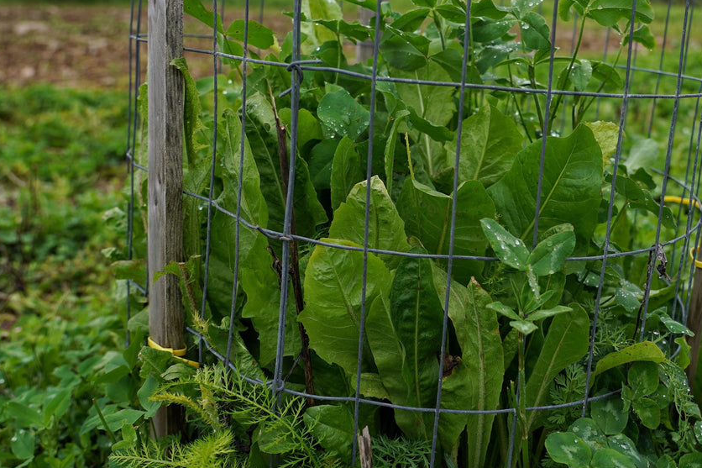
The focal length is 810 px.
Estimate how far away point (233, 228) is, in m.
0.763
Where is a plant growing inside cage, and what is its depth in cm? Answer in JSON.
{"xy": [437, 249], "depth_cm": 72.7}
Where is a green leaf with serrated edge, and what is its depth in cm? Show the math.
Pixel: (340, 300)
Edge pixels: (335, 363), (346, 241)
Size in pixels = sqrt((346 - 335)^2 + (363 - 241)^2) = 122 px
Real size ≈ 10.3 cm
Distance from the camera = focal length * real size / size in pixels = 810 * 10.3 / 122 = 68.4 cm
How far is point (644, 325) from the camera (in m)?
0.754
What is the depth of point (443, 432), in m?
0.711
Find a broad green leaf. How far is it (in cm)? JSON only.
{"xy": [474, 363], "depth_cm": 69.5}
